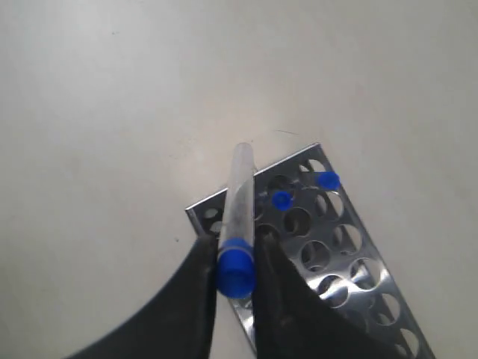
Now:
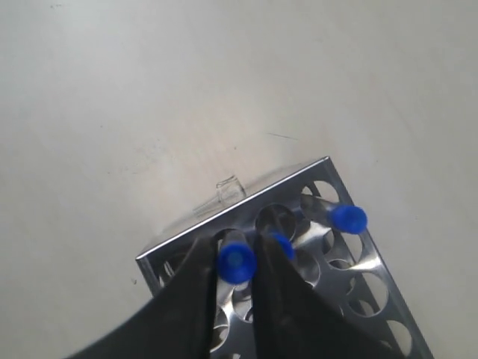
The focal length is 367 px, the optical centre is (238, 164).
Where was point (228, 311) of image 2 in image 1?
hidden
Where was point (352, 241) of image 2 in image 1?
[336, 200]
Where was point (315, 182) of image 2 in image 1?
[310, 161]
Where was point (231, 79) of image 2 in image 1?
[248, 87]
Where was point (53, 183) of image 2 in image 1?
[116, 165]
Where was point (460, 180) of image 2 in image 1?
[428, 167]
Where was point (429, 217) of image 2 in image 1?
[403, 195]
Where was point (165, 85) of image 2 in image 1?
[198, 92]
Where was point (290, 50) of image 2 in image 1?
[294, 65]
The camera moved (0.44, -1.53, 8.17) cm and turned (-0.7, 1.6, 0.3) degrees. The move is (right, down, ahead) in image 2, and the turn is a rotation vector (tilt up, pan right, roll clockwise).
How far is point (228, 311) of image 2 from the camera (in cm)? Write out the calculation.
Match in image 1: hidden, so can't triangulate
Depth by eye ≈ 17.6 cm
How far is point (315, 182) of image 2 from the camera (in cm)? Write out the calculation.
Match in image 1: (310, 161)
Lens distortion: small
Corrected for the turn = (310, 161) rotated by (0.7, -1.6, -0.3) degrees = (299, 156)
Parallax in y = 156 - 182 = -26 px
Pixels from centre = 156 - 164 = -8 px
Depth = (focal length · move down - pixels from centre · move ahead) / parallax = (367 · (-1.53) - (-8) · 8.17) / (-26) = (-561.51 - (-65.36)) / (-26) = -496.15 / (-26) = 19.1 cm
